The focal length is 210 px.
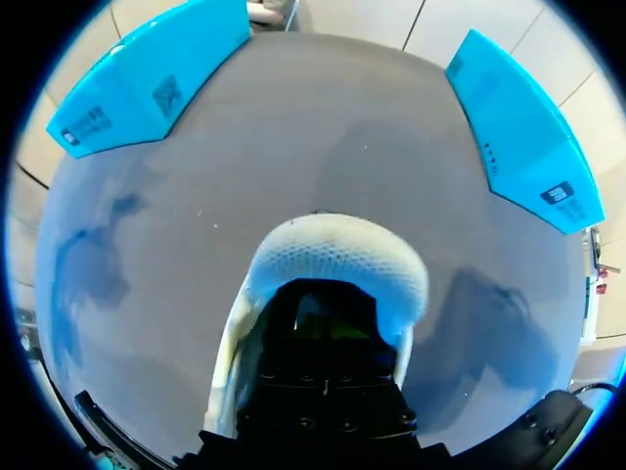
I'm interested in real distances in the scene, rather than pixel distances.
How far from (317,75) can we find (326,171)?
0.164 metres

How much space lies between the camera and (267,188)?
0.165 m

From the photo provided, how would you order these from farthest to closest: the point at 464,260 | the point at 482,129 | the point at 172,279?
the point at 482,129 > the point at 464,260 > the point at 172,279

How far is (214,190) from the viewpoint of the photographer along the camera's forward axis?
160 mm

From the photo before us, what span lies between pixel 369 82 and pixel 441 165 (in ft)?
0.498

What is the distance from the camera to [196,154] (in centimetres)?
16.6

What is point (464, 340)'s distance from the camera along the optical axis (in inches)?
6.00

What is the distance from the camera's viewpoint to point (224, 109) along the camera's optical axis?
183 millimetres

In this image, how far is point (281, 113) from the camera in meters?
0.187

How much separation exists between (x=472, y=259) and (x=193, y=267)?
0.261 m

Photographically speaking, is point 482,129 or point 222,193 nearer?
point 222,193

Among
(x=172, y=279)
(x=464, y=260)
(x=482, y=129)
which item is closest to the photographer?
(x=172, y=279)

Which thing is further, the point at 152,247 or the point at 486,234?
the point at 486,234

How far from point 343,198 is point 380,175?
0.143 feet

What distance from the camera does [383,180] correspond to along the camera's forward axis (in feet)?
0.588

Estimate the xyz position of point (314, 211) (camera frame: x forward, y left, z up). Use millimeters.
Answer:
(165, 10, 24)

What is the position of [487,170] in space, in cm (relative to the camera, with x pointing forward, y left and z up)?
(20.0, -21.3, 9.3)

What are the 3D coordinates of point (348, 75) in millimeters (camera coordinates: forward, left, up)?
(217, -30, 228)

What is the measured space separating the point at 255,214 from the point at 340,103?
16.1 centimetres

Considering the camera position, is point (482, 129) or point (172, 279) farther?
point (482, 129)

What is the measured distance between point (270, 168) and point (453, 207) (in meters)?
0.183

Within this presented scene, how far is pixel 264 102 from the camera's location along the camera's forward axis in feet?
0.622

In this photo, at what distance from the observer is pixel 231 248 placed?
151 millimetres
